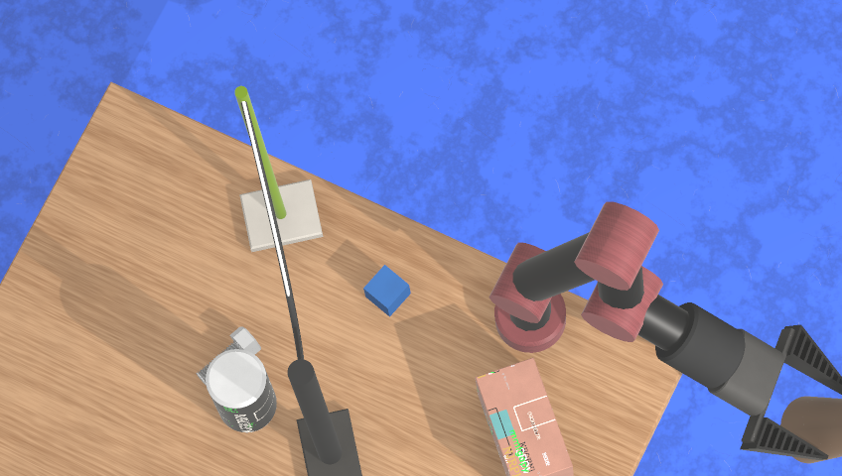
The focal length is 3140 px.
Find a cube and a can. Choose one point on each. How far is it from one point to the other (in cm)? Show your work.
Cube: at (387, 291), depth ≈ 349.8 cm
Can: at (241, 391), depth ≈ 338.5 cm
Gap in the image plane ≈ 18.9 cm
Depth gap = 349.8 − 338.5 = 11.3 cm
Total distance = √(gap in the image plane² + depth gap²) = √(18.9² + 11.3²) = 22.0 cm
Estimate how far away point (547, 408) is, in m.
3.406
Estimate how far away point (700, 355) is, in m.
3.191
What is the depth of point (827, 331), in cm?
430.2
